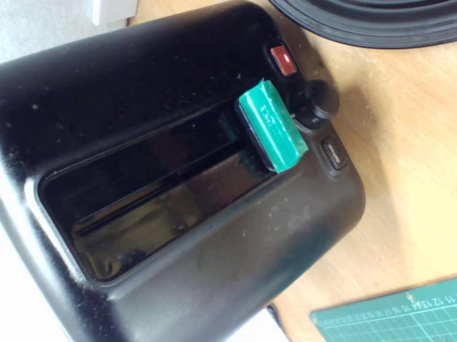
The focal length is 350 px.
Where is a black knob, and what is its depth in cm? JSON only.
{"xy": [318, 102], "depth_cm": 26.6}
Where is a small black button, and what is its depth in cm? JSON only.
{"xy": [332, 147], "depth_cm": 28.8}
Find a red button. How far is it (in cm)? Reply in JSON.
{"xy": [280, 52], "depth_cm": 28.6}
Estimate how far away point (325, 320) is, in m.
0.491
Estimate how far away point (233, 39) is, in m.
0.267
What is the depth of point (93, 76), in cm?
20.4
